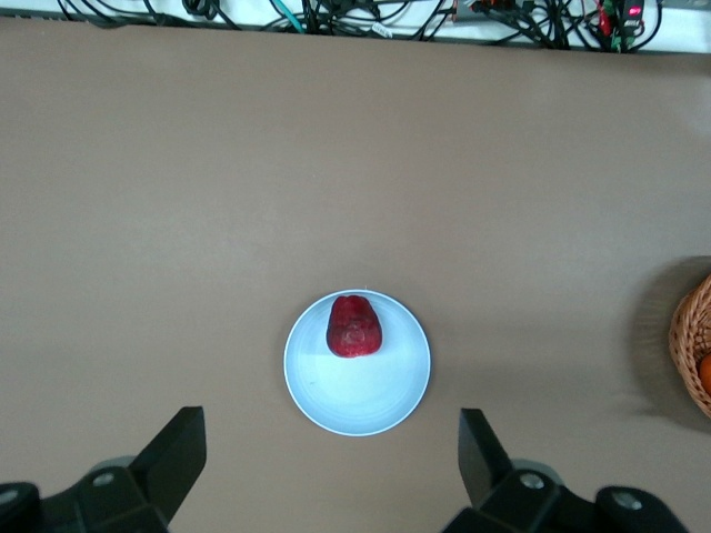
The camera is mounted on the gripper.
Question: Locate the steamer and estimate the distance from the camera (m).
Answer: not in the image

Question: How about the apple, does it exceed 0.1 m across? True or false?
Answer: false

